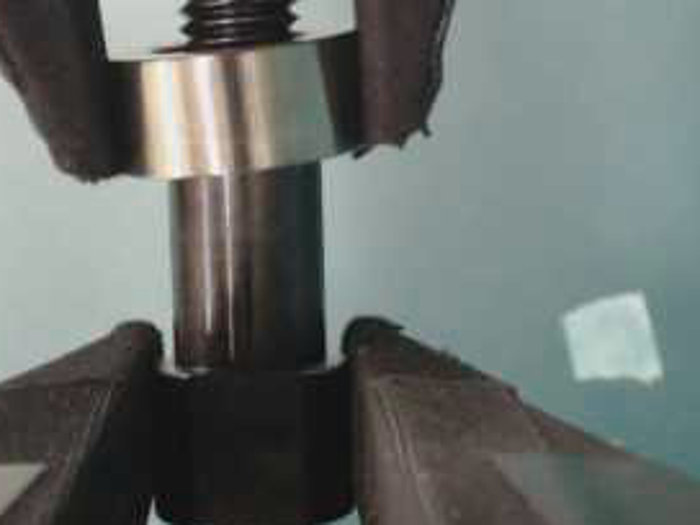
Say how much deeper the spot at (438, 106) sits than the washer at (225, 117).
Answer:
Roughly 3.8 inches
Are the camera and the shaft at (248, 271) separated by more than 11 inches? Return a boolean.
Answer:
False
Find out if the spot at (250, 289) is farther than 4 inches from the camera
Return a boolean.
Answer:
True
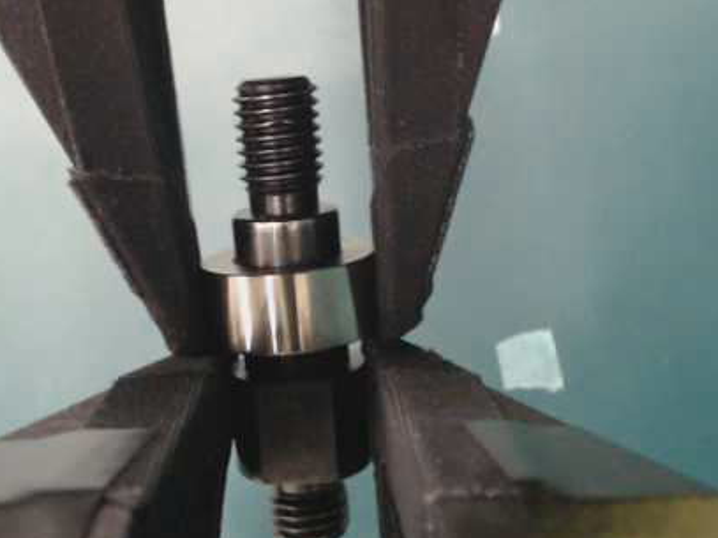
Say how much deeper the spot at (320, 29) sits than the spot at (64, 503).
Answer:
Roughly 7.6 inches
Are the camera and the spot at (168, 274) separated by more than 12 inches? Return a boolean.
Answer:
False
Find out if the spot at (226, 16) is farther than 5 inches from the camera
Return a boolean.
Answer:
True
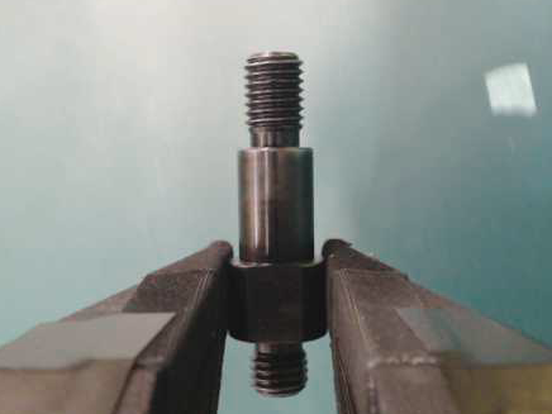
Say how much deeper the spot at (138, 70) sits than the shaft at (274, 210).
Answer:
Roughly 3.4 inches
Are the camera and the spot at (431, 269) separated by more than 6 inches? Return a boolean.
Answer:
True
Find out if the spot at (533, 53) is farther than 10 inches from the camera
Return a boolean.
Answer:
False
